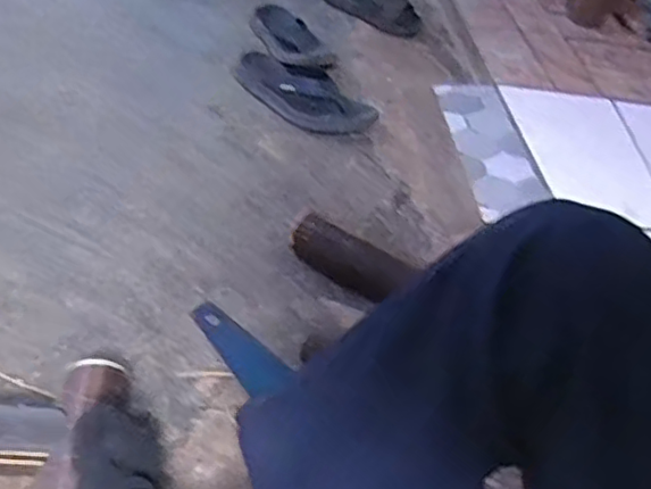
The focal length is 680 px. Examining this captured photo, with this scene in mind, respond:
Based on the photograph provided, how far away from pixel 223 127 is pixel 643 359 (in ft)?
2.732

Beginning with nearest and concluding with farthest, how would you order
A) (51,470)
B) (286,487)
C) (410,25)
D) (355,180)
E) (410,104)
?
(286,487) < (51,470) < (355,180) < (410,104) < (410,25)

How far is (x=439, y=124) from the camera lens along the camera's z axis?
1163mm

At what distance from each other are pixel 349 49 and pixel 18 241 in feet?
2.525

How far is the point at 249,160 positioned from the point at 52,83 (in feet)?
1.165

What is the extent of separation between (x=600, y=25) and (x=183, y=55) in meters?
0.934

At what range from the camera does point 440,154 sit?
111.4 centimetres

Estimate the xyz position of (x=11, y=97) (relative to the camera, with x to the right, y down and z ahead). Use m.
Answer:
(-0.496, -0.233, 1.048)

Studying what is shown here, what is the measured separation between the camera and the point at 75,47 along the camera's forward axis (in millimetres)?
1182

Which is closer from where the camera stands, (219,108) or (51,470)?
(51,470)

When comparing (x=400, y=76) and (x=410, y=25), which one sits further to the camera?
(x=410, y=25)

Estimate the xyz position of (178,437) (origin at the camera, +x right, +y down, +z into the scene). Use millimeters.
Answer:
(-155, 203, 708)

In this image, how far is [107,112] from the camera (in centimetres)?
107.6

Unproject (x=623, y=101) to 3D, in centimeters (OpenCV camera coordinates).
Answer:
(55.1, -26.4, 127.8)

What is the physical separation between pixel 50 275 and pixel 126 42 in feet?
1.865

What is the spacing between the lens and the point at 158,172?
1010 millimetres

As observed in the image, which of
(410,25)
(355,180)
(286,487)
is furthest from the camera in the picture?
(410,25)

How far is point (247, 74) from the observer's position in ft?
3.880

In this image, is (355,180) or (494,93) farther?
(494,93)

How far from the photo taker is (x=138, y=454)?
59.6 cm

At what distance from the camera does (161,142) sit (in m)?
1.063

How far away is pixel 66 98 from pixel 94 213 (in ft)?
0.892

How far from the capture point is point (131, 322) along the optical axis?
797 mm
